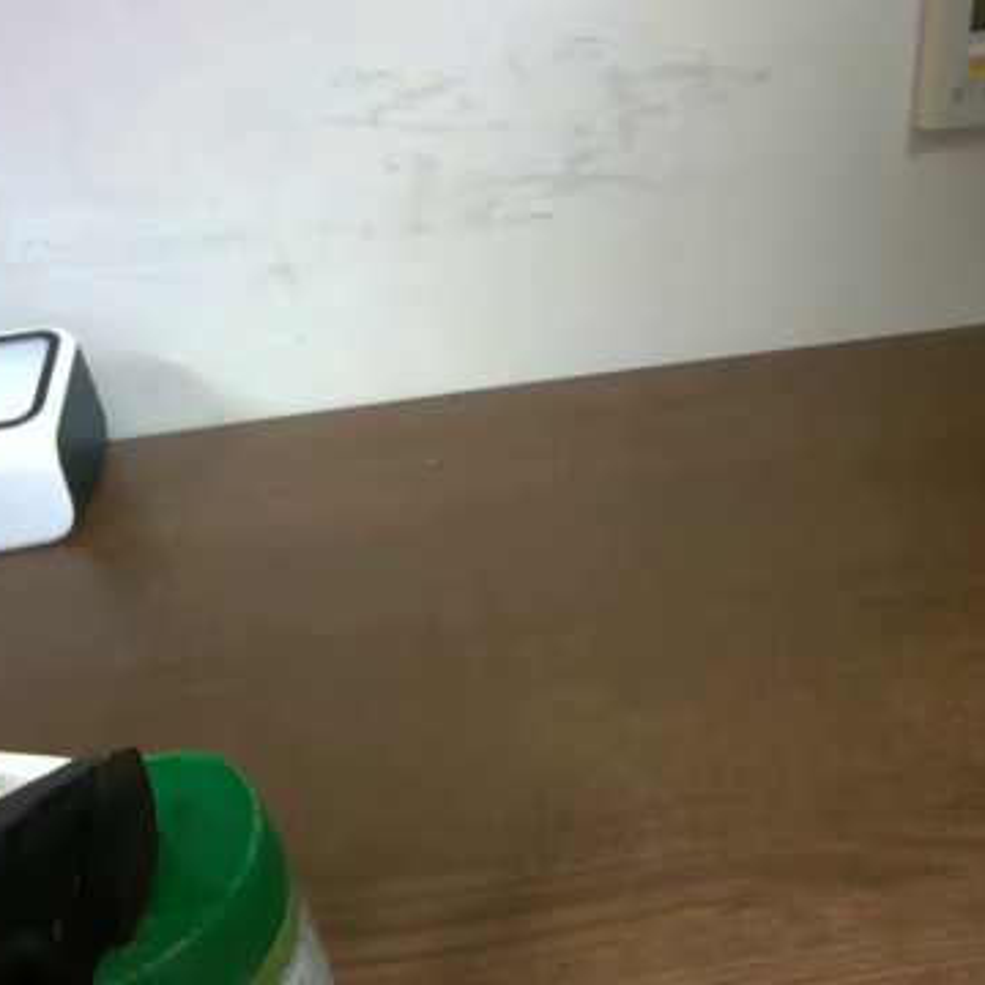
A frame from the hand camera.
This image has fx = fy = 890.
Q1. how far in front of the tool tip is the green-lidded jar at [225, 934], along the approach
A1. Approximately 2.4 inches

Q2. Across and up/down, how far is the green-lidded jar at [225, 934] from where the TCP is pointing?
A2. 2.9 inches to the left, then 3.7 inches down

